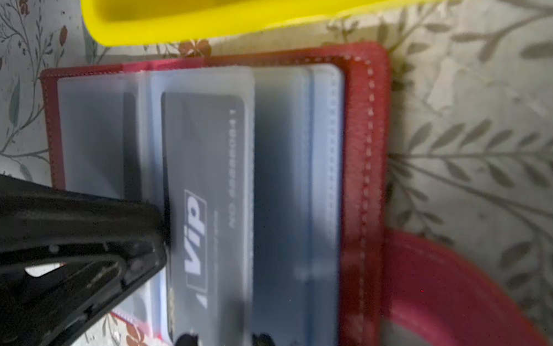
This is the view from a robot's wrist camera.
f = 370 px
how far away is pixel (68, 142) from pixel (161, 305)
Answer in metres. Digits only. 0.085
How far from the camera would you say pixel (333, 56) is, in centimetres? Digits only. 9.3
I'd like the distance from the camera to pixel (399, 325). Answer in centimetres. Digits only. 9.9
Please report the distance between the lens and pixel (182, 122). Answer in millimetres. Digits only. 112
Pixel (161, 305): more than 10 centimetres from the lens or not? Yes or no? Yes.
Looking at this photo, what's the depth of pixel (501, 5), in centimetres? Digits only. 7.8
